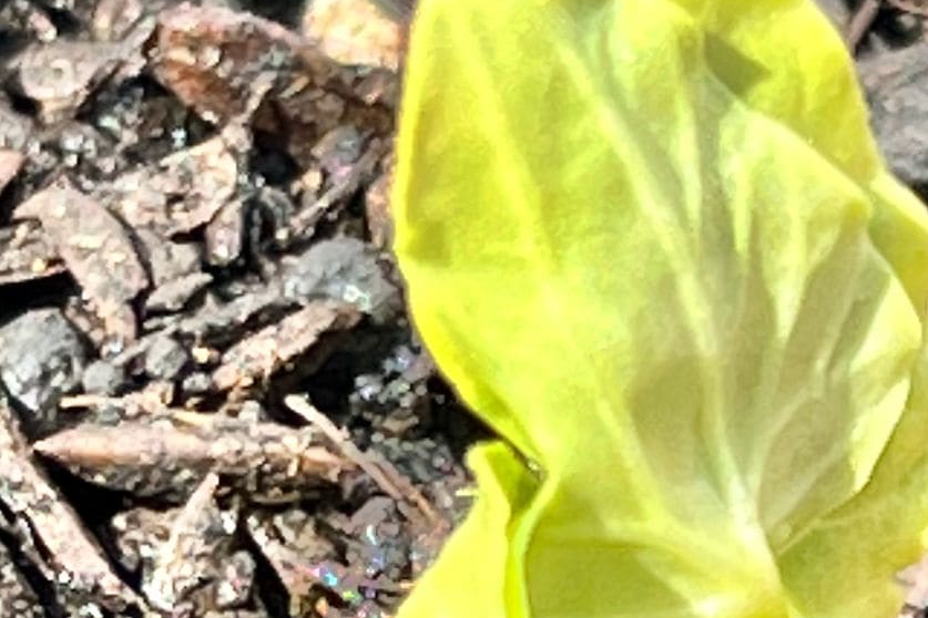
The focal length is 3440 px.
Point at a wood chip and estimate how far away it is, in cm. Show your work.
Position in the image: (199, 456)
Opposite edges: (36, 449), (355, 470)
Size in pixels = √((355 − 36)² + (470 − 449)²) = 320 px
Physical size ≈ 1.2 cm
Distance from the camera = focal length × physical size / size in pixels = 3440 × 1.2 / 320 = 12.9 cm
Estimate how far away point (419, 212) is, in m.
0.087
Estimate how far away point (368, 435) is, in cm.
13.4
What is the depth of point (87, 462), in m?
0.130
